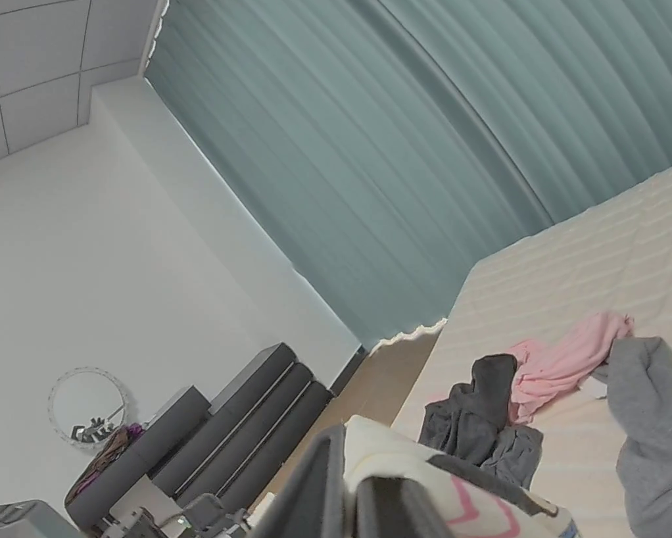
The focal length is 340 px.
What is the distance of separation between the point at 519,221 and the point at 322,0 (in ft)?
4.654

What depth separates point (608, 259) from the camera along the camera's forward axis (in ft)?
2.487

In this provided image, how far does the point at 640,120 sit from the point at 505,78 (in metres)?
0.575

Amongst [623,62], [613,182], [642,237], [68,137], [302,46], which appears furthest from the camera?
[68,137]

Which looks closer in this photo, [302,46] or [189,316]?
[302,46]

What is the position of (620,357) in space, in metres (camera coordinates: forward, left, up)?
(0.460, -0.478, -0.155)

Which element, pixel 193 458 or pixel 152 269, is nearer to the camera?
pixel 193 458

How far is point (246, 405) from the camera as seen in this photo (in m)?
2.002

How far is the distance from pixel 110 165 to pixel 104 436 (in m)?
1.957

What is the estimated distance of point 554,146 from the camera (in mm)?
1214

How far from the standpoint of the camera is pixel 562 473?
440mm

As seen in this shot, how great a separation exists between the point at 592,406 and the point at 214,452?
75.29 inches

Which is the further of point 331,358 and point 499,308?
point 331,358

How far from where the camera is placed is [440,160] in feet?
5.031

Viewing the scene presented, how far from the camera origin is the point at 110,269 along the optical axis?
209.2cm

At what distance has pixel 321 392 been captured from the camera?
2.326 m

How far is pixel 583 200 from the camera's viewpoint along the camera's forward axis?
4.121 ft

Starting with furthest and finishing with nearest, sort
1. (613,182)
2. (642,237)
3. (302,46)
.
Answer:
(302,46), (613,182), (642,237)

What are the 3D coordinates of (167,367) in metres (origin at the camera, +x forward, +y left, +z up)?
(2.109, 1.130, -0.666)

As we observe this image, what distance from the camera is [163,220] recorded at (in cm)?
233.4

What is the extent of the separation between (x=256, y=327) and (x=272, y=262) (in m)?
0.480

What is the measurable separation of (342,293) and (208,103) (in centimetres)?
164.3

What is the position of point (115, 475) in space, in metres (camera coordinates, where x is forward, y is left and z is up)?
(1.410, 1.132, -1.073)
